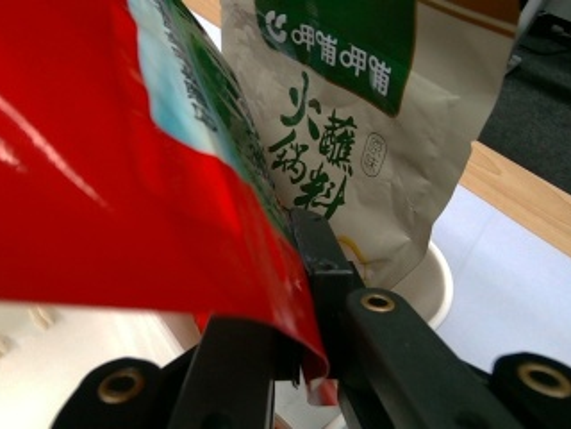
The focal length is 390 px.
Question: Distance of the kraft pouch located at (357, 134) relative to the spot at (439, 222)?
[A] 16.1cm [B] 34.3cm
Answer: [A]

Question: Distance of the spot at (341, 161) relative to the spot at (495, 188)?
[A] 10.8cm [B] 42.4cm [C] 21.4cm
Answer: [C]

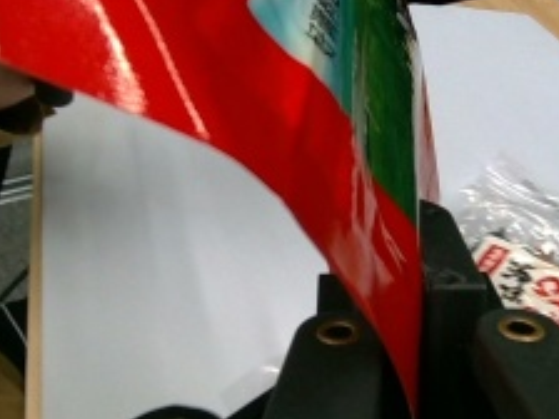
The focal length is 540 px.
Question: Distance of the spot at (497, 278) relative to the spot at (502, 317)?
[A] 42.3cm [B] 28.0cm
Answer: [B]

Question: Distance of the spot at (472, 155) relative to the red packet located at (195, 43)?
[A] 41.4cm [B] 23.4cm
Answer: [A]

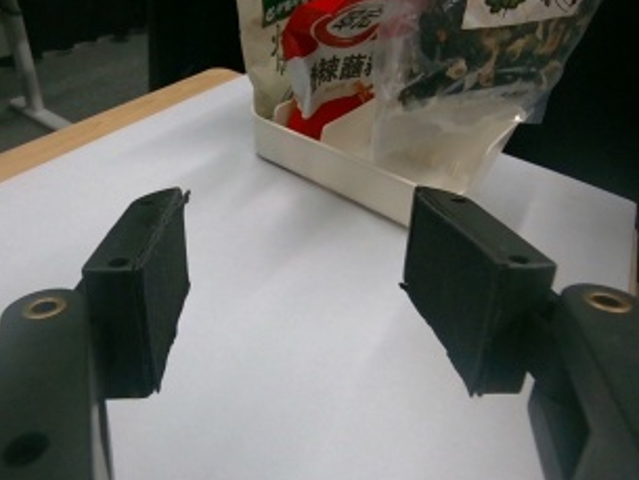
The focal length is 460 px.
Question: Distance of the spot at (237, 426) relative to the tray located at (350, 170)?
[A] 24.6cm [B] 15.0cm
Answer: [A]

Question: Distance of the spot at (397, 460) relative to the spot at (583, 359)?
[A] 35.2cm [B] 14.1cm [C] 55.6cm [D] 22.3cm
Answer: [D]

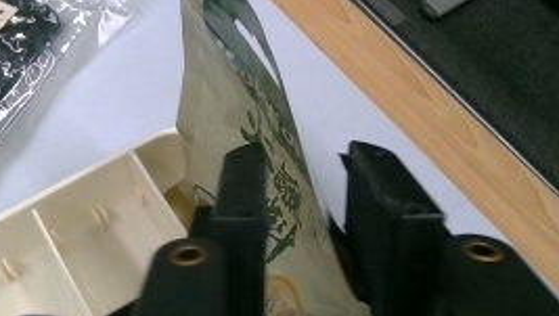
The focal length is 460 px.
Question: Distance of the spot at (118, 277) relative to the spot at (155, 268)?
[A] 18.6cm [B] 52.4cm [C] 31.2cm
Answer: [A]

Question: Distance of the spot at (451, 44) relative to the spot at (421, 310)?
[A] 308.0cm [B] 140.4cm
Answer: [B]

